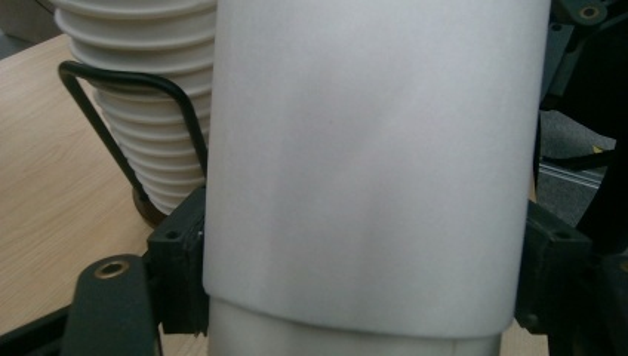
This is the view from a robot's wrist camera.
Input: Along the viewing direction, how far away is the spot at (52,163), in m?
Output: Estimated at 0.275 meters.
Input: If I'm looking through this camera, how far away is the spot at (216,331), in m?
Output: 0.065 meters from the camera.
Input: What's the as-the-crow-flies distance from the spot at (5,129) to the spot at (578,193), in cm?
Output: Close to 163.1 centimeters.
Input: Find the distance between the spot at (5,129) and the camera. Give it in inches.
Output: Estimated at 11.9 inches.
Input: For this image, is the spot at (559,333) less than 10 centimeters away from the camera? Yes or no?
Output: yes
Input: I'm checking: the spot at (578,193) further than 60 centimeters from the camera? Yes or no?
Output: yes
